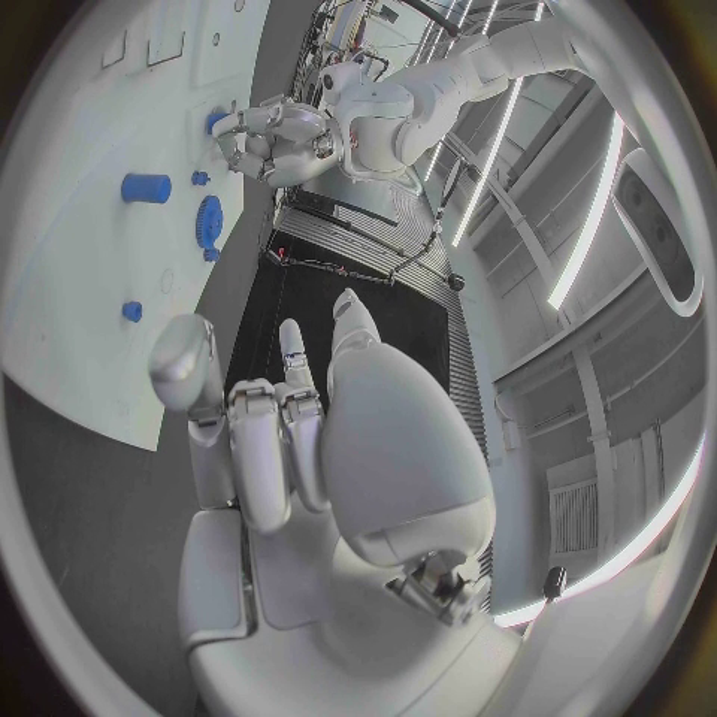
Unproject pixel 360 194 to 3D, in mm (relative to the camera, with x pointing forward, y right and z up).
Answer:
(647, 30, 481)

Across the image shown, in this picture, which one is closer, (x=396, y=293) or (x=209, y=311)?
(x=209, y=311)

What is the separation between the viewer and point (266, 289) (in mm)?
940

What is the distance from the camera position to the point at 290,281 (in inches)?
39.49

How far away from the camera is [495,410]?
1818 mm

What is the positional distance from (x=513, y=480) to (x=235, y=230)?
8.750ft

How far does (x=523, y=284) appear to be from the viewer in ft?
7.410

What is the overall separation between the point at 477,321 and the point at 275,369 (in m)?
2.299

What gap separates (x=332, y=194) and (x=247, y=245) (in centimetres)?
31.5

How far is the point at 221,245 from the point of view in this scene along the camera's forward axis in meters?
0.298

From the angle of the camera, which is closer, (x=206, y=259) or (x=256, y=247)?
(x=206, y=259)

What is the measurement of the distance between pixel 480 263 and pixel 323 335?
3.045 meters

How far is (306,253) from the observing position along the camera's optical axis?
3.245 ft

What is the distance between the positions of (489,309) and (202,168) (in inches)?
120.21

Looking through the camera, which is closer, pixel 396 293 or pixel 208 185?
pixel 208 185

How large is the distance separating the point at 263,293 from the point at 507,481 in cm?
250.6

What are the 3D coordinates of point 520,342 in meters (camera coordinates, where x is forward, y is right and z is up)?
(2.133, 2.236, 0.173)

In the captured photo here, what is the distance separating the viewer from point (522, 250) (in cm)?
218.6

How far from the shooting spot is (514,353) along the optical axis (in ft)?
7.153

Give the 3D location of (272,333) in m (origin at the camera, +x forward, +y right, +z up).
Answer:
(0.918, -0.382, 0.096)

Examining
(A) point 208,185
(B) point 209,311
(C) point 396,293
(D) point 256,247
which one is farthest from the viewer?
(C) point 396,293

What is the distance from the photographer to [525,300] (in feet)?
7.196

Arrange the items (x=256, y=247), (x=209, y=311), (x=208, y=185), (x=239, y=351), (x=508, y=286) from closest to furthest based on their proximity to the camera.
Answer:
(x=208, y=185)
(x=209, y=311)
(x=256, y=247)
(x=239, y=351)
(x=508, y=286)
